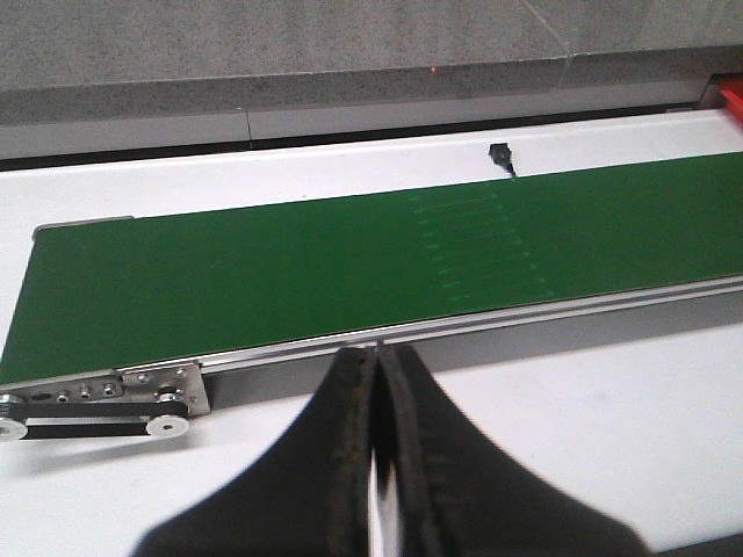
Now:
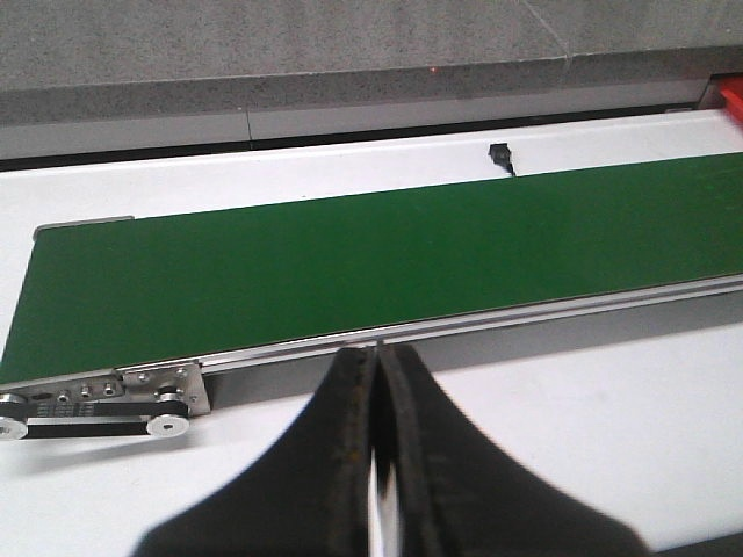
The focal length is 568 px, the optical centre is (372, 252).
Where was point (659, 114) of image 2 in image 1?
[660, 114]
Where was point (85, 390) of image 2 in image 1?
[84, 390]
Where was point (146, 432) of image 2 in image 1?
[146, 432]
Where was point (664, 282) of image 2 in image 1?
[665, 282]
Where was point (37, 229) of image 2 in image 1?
[37, 229]
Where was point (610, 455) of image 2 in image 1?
[611, 456]
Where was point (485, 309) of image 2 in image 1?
[486, 309]
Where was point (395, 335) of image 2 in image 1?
[395, 336]
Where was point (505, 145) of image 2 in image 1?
[505, 145]
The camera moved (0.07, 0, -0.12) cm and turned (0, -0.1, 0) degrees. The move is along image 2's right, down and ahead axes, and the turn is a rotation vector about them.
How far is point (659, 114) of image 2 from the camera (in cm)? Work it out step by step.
Match in image 1: (660, 114)
Lens distortion: small
With the camera's turn undone = (660, 114) rotated by (0, 0.1, 0) degrees = (661, 114)
Disparity in x = 661 - 659 = 2 px, too small to triangulate
Depth ≈ 75.2 cm
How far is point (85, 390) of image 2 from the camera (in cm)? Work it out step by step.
Match in image 1: (84, 390)
Lens distortion: small
With the camera's turn undone = (84, 390) rotated by (0, 0.1, 0) degrees = (85, 390)
Disparity in x = 85 - 85 = 0 px, too small to triangulate
Depth ≈ 37.1 cm
